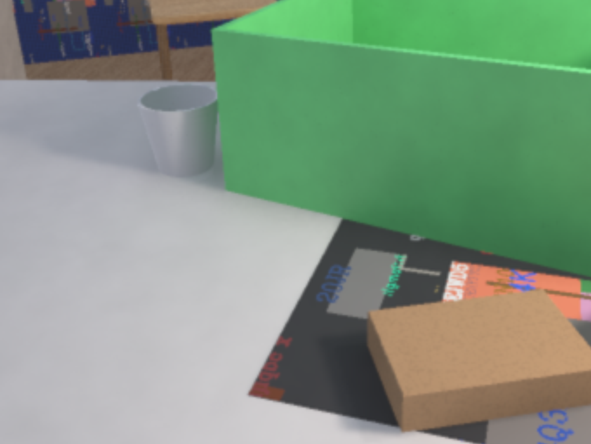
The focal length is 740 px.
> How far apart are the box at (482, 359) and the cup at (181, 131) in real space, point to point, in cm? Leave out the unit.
41.1
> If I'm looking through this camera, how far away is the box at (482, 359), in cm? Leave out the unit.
48.5
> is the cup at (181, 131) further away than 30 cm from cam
Yep
